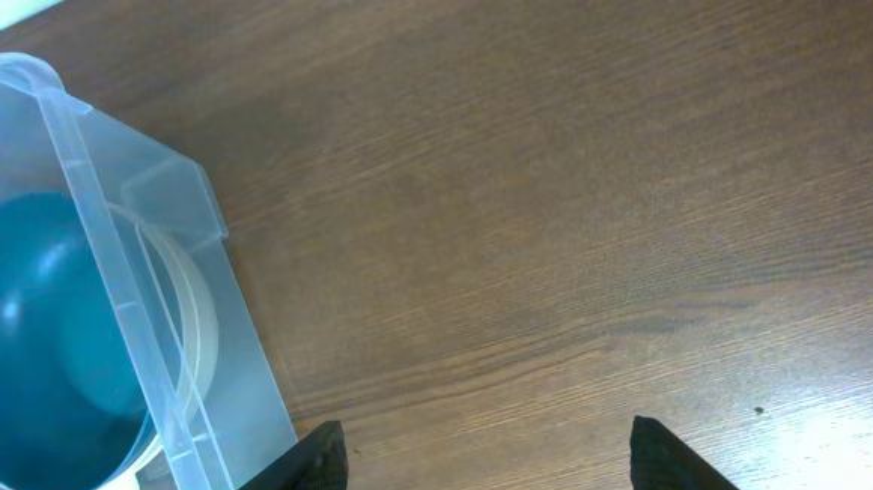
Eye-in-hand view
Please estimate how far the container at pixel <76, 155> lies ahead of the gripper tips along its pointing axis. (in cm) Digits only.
18.5
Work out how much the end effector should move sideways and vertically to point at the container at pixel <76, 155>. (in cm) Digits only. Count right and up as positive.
[-21.4, +2.0]
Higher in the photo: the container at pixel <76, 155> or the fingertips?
the container at pixel <76, 155>
